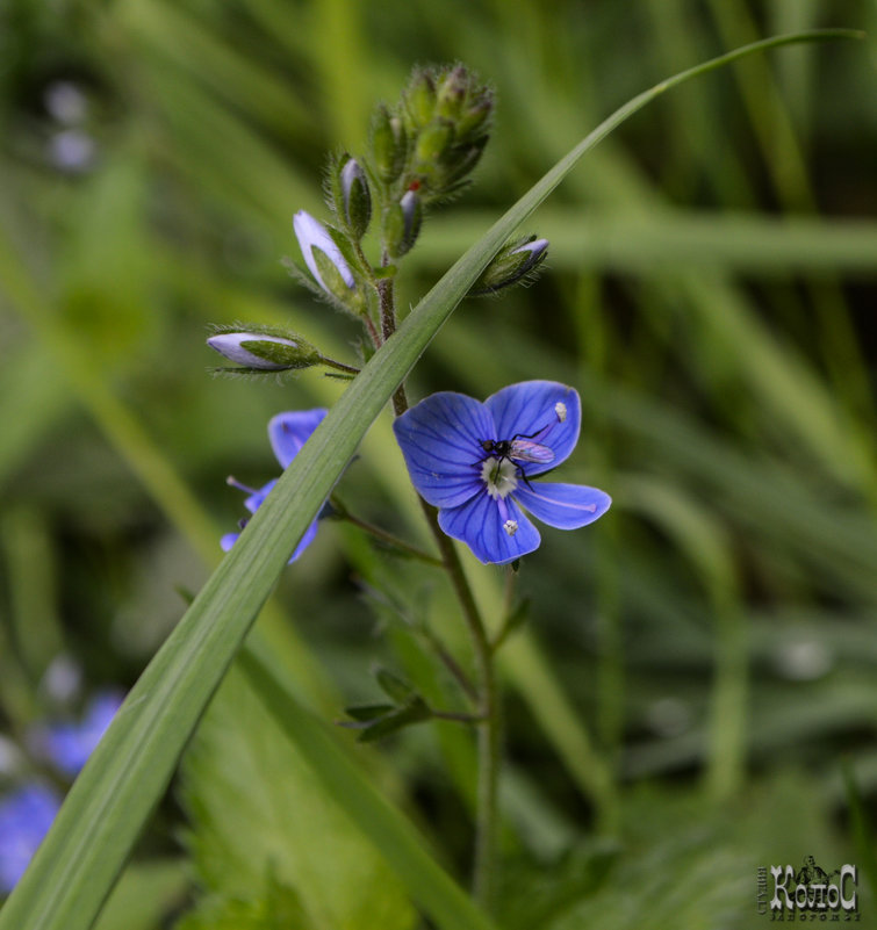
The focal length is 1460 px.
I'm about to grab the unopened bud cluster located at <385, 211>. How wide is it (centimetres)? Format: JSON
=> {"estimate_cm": 1.1}
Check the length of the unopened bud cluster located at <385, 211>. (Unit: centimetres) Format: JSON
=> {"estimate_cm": 2.0}
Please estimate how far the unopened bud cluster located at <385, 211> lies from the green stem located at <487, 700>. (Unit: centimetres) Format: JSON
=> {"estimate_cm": 2.9}
